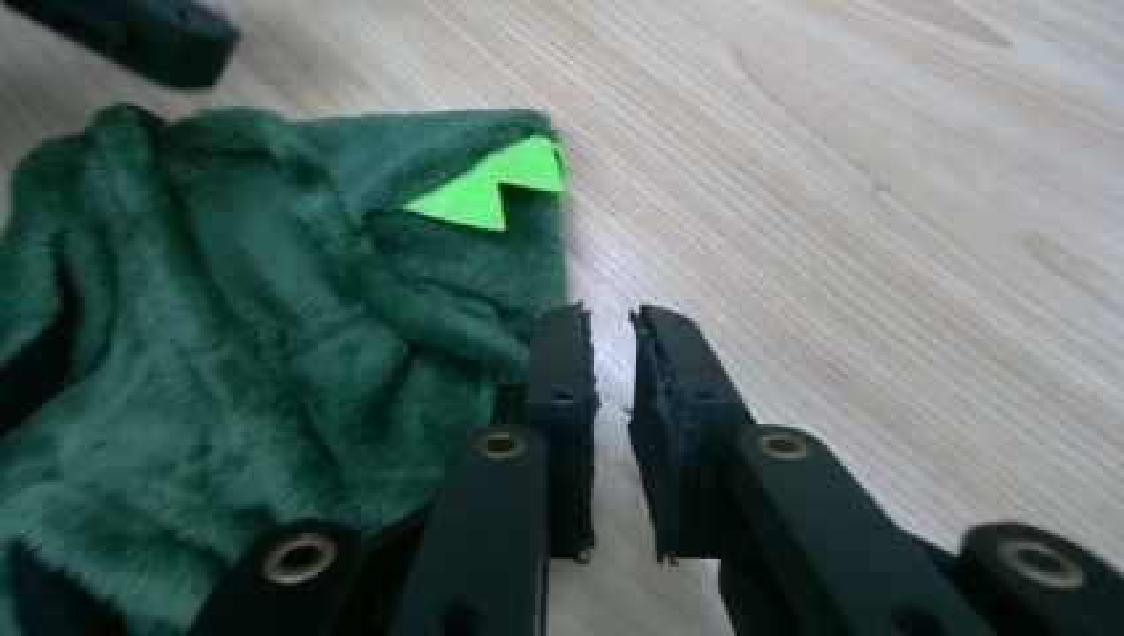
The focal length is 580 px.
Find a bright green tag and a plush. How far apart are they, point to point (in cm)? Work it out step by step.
Bright green tag: at (526, 165), depth ≈ 14.1 cm
Plush: at (266, 329), depth ≈ 12.1 cm
Gap in the image plane ≈ 6.7 cm
Depth gap = 14.1 − 12.1 = 2.0 cm
Total distance = √(gap in the image plane² + depth gap²) = √(6.7² + 2.0²) = 7.0 cm
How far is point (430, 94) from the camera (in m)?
0.172
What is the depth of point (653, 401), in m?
0.093
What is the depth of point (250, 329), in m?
0.121
